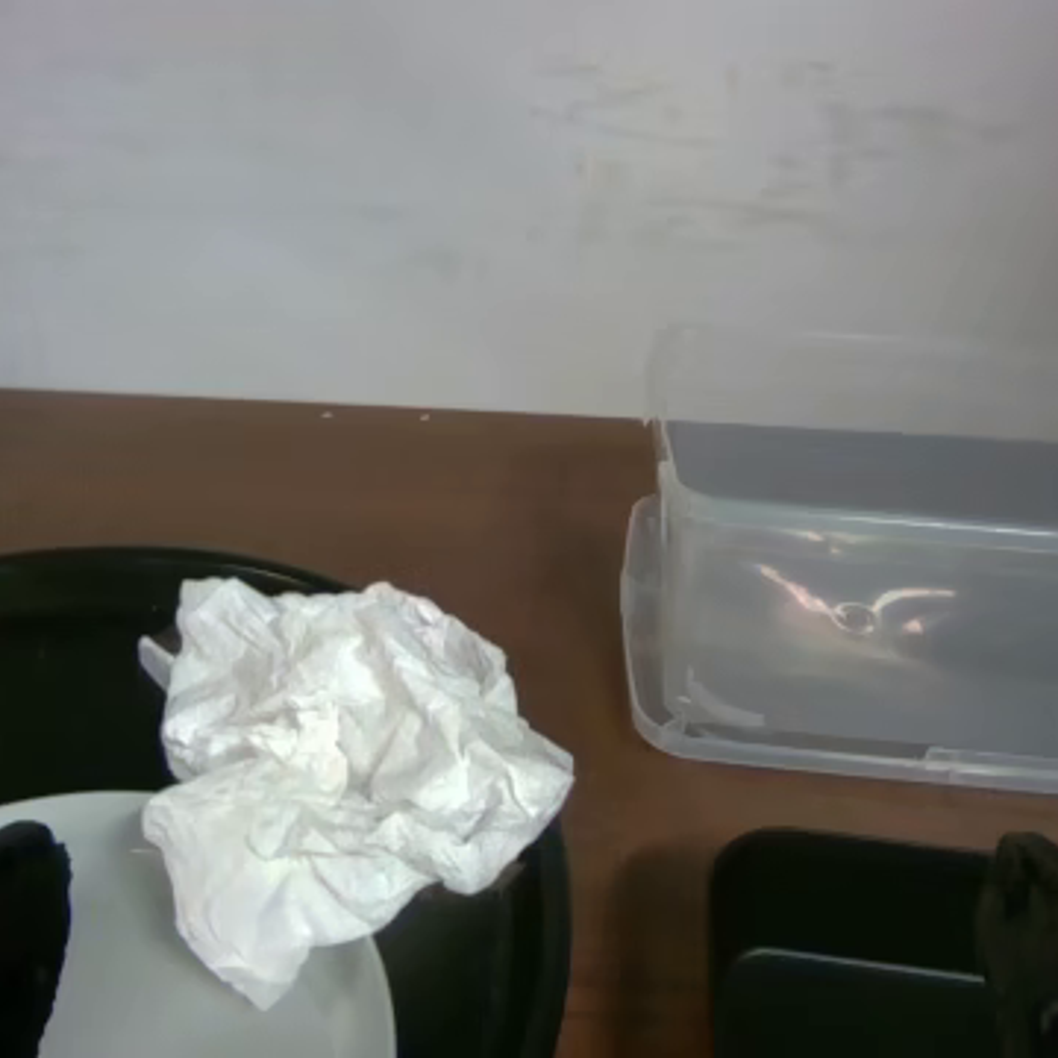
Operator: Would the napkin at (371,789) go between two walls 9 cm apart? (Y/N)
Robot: N
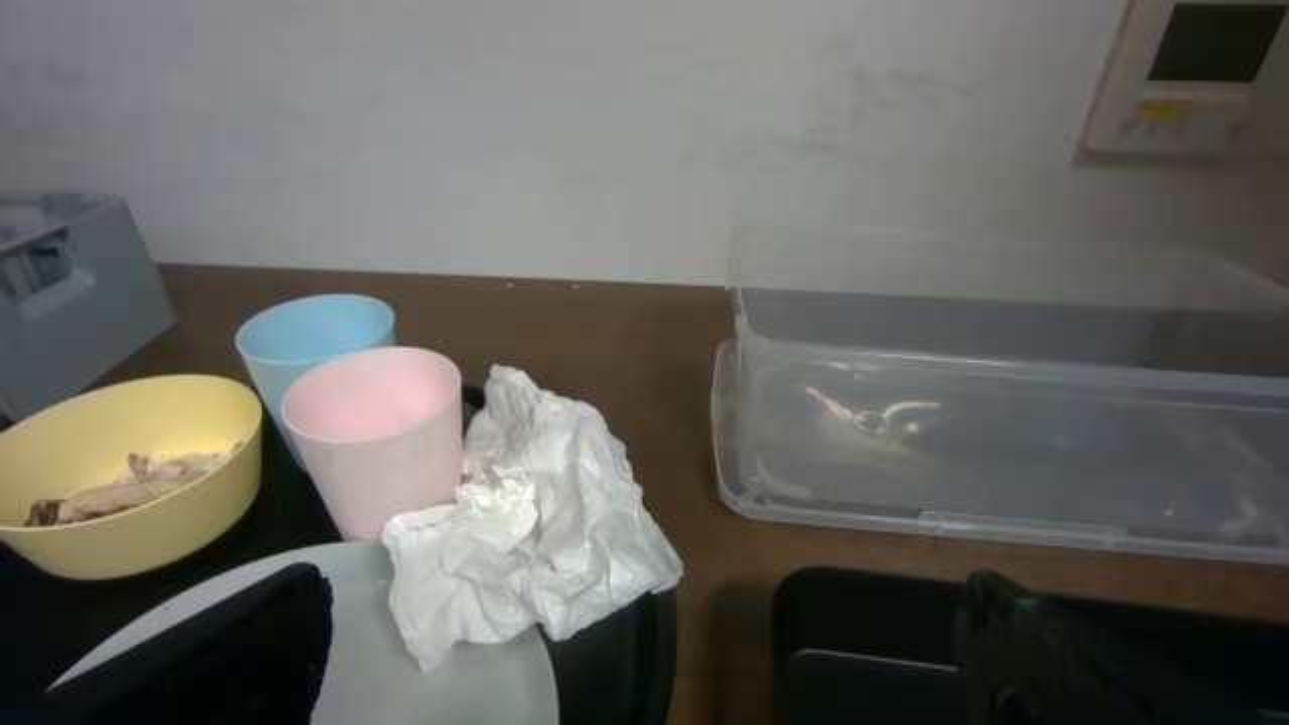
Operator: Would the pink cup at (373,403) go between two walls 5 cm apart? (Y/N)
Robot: N
